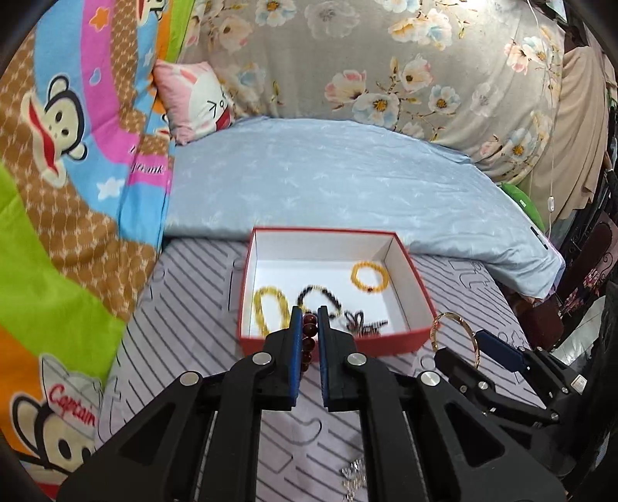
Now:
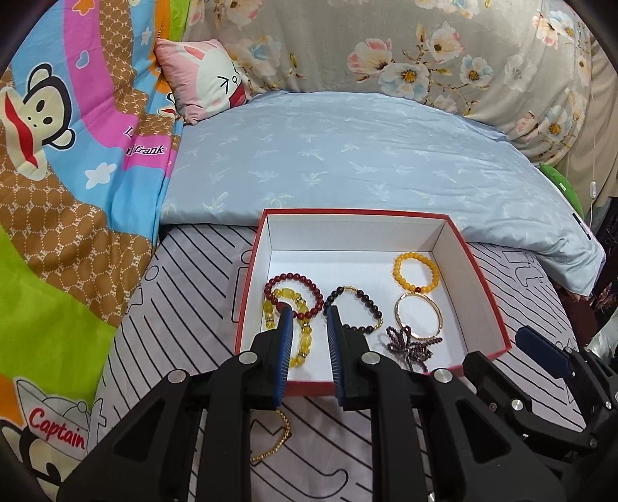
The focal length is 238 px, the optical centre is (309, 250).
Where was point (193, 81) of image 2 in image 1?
[186, 104]
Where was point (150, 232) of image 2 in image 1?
[155, 241]
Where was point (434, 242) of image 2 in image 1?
[385, 254]
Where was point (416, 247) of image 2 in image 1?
[370, 257]
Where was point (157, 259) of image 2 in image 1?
[161, 264]
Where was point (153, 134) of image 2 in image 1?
[152, 154]
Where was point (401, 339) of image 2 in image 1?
[356, 321]
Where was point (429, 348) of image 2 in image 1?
[378, 329]
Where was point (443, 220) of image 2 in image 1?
[392, 237]
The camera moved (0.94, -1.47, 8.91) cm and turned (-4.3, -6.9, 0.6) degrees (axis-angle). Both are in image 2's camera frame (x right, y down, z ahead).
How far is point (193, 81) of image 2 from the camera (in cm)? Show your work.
Match in image 1: (186, 104)
Lens distortion: too large to triangulate
Depth ≈ 54.4 cm
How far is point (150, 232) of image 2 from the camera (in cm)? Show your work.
Match in image 1: (155, 241)
Lens distortion: too large to triangulate
Depth ≈ 29.6 cm
